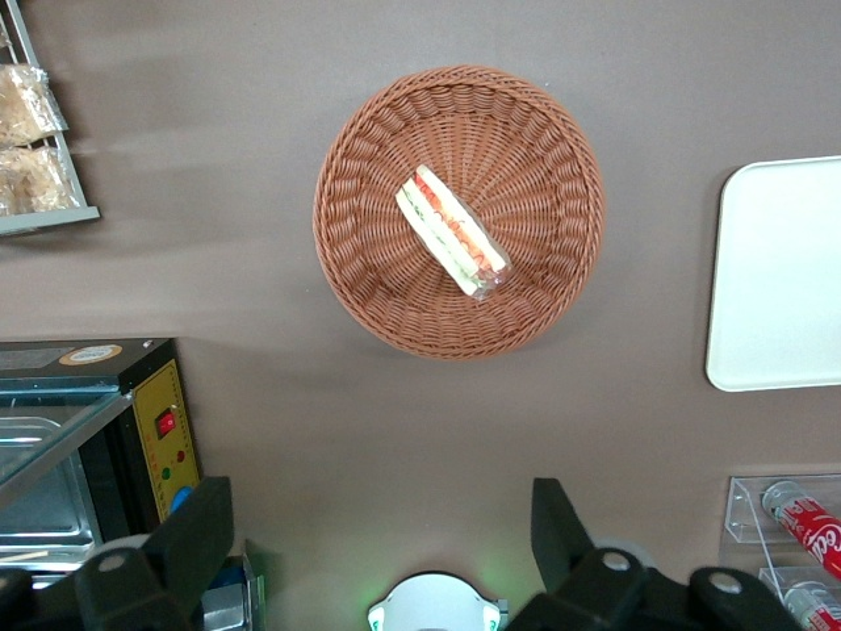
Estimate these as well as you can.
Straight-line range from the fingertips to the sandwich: 34.8 centimetres.
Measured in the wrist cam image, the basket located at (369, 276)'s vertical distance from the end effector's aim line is 3.4 centimetres up.
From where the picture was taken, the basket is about 57.3 centimetres away.
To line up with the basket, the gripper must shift left.
